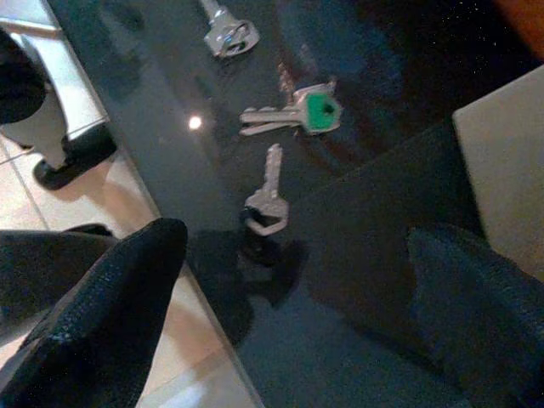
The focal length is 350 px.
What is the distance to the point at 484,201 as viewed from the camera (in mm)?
197

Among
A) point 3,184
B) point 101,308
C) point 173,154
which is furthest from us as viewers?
point 3,184

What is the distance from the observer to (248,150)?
0.612 feet

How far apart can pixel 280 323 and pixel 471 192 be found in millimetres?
137

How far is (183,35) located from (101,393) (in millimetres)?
179

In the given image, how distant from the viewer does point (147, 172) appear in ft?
0.585

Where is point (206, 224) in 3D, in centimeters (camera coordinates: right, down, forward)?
(-3.4, 1.3, 17.9)

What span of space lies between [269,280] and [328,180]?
6.4 cm

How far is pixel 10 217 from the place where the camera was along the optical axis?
0.782m

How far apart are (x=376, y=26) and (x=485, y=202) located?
123 millimetres

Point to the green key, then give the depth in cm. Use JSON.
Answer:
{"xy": [297, 113], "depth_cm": 18.8}

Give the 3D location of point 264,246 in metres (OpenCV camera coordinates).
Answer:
(-0.004, 0.025, 0.183)

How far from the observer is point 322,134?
0.194 meters

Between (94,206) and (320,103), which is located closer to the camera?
(320,103)

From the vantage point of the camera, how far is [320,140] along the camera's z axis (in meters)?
0.194

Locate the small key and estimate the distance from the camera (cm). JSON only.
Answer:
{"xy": [268, 191], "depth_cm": 18.3}

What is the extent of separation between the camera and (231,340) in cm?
17.7

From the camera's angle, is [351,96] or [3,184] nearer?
[351,96]

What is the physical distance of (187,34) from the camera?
189mm
